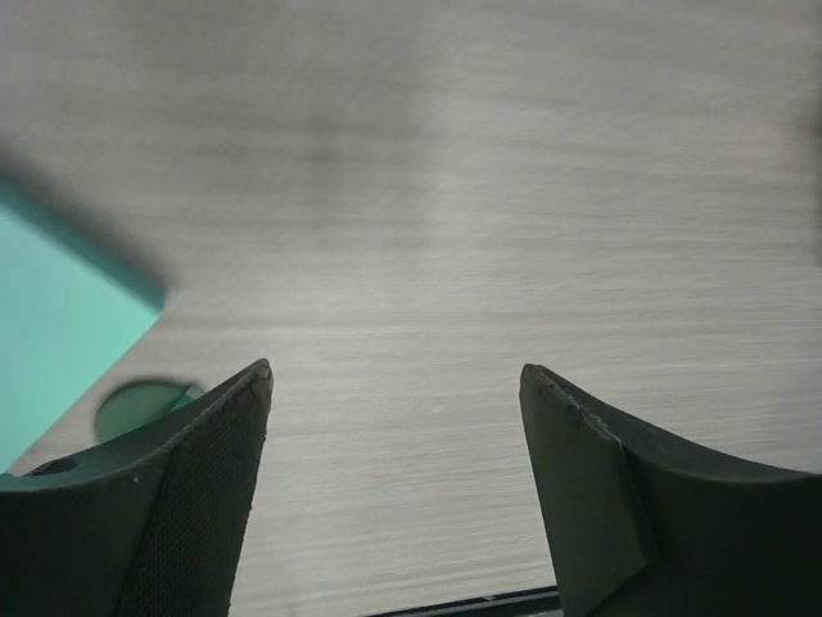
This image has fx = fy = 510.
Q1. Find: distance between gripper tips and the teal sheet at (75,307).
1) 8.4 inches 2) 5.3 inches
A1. 2)

